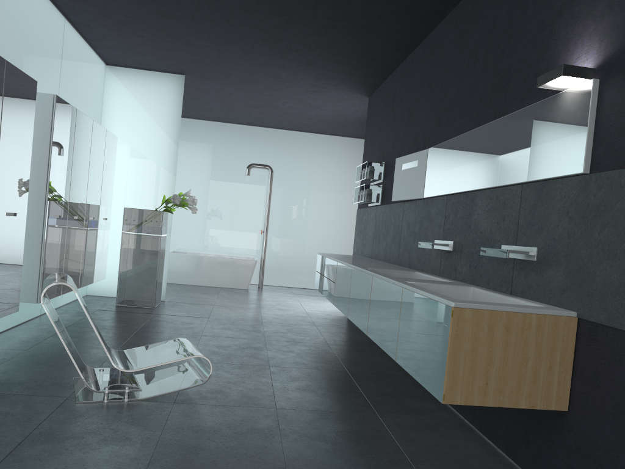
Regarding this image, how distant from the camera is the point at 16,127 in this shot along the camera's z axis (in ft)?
15.8

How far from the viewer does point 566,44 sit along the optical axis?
3.41 m

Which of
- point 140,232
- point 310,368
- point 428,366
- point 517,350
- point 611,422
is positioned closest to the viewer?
point 611,422

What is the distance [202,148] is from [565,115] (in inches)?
413

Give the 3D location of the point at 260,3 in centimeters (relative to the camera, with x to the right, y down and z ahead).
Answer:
(-56, -262, 584)

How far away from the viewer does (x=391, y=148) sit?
24.5 feet

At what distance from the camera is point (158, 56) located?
8.10 m

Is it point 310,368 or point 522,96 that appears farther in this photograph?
point 310,368

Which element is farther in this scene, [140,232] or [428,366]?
[140,232]

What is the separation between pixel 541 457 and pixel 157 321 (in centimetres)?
530

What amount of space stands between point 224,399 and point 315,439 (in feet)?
3.20

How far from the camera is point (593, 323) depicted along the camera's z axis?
290cm

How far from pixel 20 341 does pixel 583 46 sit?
5551 mm

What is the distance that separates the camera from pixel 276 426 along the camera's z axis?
3821mm

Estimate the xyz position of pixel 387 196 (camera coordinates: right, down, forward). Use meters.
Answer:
(1.03, -0.68, 7.47)

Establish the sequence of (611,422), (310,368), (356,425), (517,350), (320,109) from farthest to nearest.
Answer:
(320,109) → (310,368) → (356,425) → (517,350) → (611,422)

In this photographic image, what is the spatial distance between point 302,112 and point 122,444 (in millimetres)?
8662

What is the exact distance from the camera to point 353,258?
298 inches

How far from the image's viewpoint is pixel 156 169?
896 centimetres

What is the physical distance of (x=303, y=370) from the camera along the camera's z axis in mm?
5409

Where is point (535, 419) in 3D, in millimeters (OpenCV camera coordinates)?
(1386, 1078, 3362)

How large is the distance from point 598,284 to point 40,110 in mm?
5438
